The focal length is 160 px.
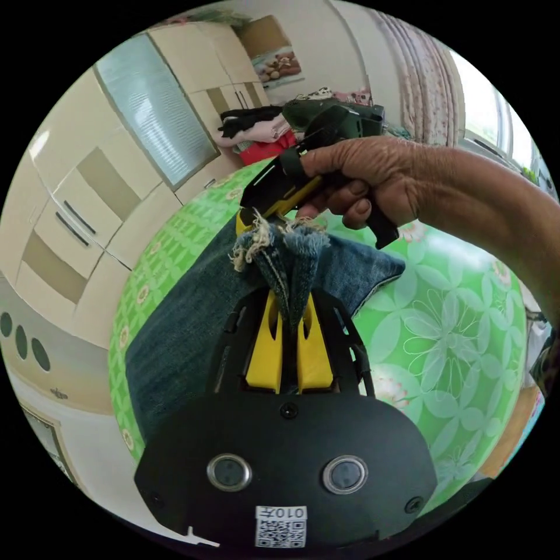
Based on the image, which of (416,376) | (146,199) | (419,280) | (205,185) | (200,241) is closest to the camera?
(416,376)

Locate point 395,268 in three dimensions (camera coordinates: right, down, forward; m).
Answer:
(0.178, -0.027, 0.218)

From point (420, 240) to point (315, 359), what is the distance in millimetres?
331

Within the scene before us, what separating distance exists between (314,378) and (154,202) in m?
1.212

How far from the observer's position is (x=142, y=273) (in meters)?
0.511

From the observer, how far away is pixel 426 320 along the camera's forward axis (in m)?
0.180

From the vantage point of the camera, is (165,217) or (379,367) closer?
(379,367)

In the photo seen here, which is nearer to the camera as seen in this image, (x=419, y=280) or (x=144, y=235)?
(x=419, y=280)

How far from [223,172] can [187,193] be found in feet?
1.229

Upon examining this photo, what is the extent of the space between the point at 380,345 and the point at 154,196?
1.261 metres

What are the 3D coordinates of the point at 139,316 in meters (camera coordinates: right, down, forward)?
(-0.446, 0.098, 0.391)

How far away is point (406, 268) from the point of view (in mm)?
227

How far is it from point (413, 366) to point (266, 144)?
4.686 ft

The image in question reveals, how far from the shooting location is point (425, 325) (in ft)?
0.585

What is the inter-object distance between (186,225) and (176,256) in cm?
17.5

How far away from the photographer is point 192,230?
0.511 metres

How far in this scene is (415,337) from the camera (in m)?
0.176

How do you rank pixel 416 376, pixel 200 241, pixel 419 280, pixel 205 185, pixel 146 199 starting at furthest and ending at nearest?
pixel 205 185 > pixel 146 199 > pixel 200 241 > pixel 419 280 > pixel 416 376

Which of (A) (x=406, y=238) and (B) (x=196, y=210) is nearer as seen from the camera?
(A) (x=406, y=238)

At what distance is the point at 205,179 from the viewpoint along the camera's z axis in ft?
3.307

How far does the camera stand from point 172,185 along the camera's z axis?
0.829 metres

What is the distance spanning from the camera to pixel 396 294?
0.704 feet

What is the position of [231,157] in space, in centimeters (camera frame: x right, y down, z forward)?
(-42.9, -109.6, 110.9)
